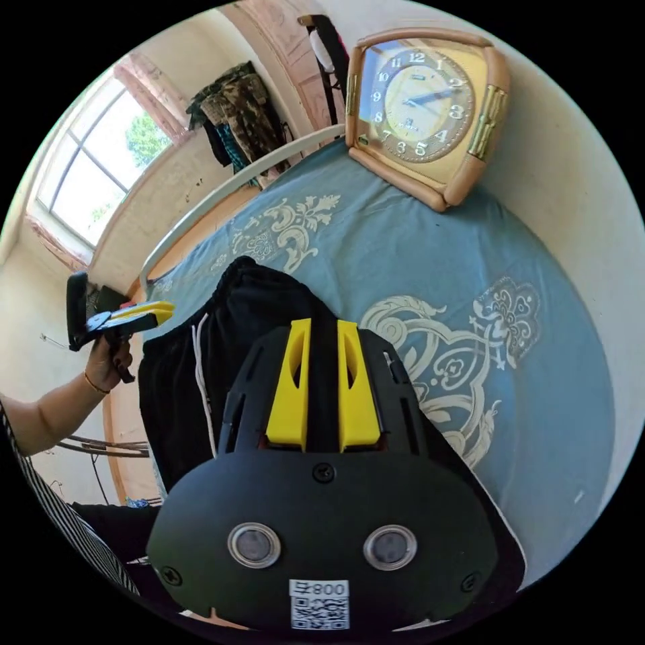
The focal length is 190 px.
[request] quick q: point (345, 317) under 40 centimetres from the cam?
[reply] Yes
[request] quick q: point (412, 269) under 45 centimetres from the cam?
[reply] Yes
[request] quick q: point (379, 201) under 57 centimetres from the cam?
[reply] Yes
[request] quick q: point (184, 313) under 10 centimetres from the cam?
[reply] No
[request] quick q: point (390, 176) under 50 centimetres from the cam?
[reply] Yes
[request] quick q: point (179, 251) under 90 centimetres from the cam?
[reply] No
